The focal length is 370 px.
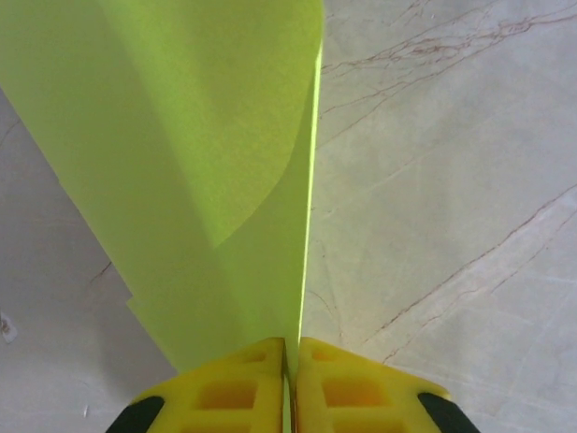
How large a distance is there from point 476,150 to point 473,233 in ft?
0.071

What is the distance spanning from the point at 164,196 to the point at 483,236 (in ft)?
0.286

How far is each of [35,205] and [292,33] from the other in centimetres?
9.1

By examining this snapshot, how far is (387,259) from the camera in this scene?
0.099 m

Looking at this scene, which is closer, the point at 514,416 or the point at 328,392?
the point at 328,392

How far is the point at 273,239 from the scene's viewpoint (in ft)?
0.336

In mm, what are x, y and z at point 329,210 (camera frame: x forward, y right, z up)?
(100, 11, 2)

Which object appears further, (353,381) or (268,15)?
(268,15)

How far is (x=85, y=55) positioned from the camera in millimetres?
103

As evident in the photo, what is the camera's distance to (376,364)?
7.5 cm

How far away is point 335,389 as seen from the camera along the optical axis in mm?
71

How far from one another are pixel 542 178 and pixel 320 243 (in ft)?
0.195

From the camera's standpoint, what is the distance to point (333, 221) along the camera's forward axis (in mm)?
100

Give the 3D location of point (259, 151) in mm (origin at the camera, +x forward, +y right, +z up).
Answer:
(101, -8, 18)

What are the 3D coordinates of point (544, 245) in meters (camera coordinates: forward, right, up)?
(0.094, 0.066, -0.007)

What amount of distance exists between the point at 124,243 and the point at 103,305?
0.066 ft

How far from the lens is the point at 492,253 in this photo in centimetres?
9.6

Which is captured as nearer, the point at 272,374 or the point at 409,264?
the point at 272,374

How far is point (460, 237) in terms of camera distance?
0.317 feet

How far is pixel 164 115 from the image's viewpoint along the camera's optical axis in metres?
0.103

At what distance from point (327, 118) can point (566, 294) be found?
7.7 cm
